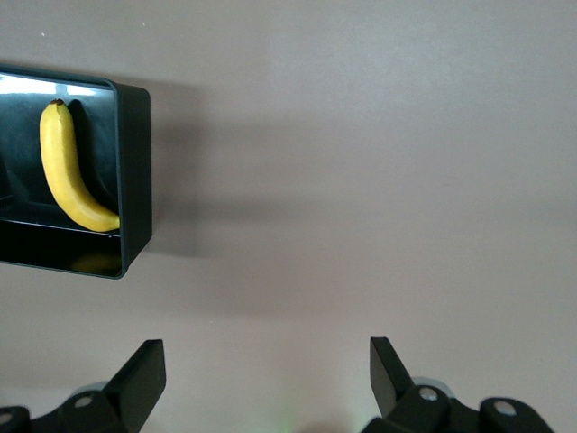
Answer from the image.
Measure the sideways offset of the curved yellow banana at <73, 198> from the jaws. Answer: left: 28.4 cm
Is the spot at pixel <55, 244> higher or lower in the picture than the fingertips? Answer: higher
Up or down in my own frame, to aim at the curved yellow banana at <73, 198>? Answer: up
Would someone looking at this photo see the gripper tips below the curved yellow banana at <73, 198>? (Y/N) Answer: Y
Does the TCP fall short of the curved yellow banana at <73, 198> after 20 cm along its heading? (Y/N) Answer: Y
